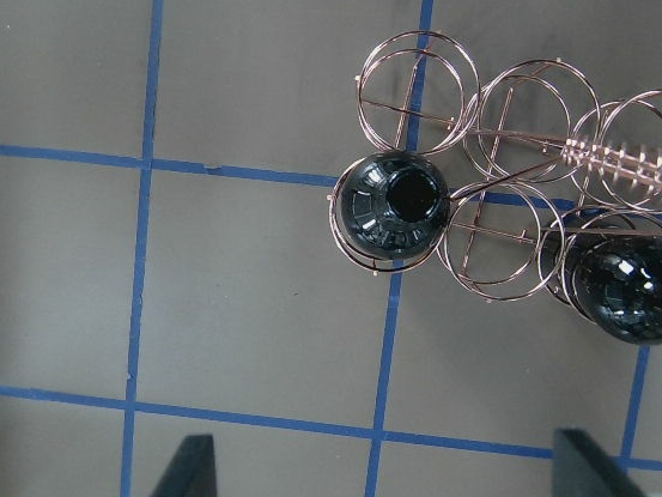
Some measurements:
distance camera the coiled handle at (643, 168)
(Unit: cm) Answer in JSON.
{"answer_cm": 18.4}

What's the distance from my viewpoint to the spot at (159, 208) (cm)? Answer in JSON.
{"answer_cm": 52.4}

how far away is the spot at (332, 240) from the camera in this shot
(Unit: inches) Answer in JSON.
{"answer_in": 20.4}

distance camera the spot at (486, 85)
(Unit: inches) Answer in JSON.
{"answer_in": 17.7}

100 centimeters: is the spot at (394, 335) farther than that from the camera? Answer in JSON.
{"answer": false}

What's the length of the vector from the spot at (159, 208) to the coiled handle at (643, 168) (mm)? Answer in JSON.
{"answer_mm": 433}

